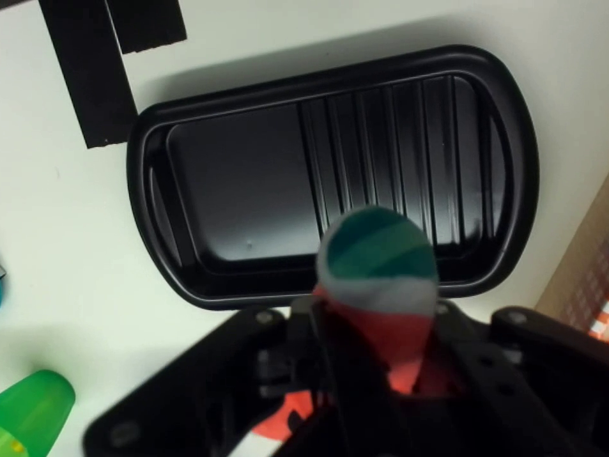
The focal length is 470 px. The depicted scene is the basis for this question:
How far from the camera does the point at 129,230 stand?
366mm

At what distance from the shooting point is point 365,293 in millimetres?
115

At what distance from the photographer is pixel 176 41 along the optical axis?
0.302 meters

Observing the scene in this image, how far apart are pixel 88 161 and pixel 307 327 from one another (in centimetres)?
29.0

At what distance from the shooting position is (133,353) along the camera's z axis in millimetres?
418

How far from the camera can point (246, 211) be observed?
341mm

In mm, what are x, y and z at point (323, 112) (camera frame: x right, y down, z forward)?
(12, -75, 303)

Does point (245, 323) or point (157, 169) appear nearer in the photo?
point (245, 323)

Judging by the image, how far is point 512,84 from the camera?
0.845ft

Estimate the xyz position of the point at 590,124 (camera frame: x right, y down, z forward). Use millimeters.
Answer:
(164, -60, 284)

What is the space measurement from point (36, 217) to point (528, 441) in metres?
0.398

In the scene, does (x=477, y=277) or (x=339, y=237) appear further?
(x=477, y=277)

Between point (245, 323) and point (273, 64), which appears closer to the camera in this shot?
point (245, 323)

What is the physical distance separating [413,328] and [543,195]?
0.735 ft

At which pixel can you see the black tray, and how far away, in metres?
(248, 184), 0.333 metres

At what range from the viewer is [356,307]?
116mm

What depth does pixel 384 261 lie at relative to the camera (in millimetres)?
118

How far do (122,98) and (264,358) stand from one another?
270 millimetres
